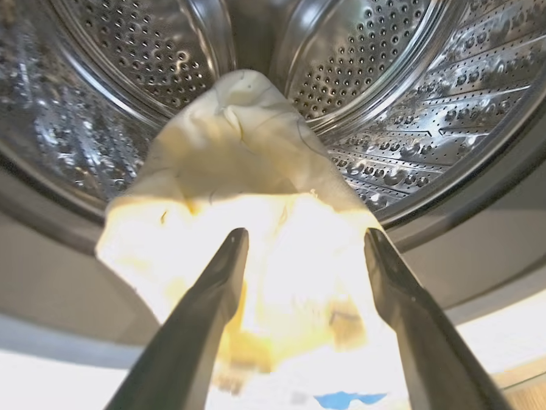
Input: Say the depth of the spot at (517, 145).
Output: 14.2 centimeters.
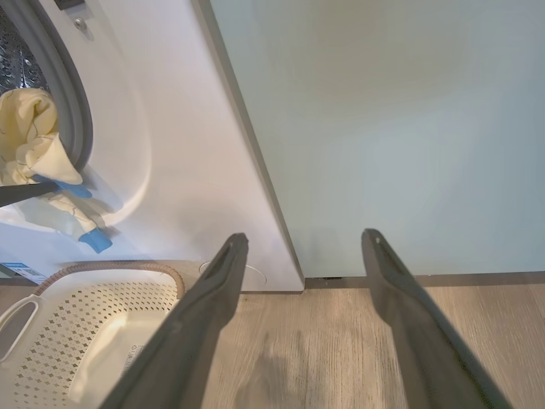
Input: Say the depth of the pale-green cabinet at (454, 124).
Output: 21.3 centimeters.
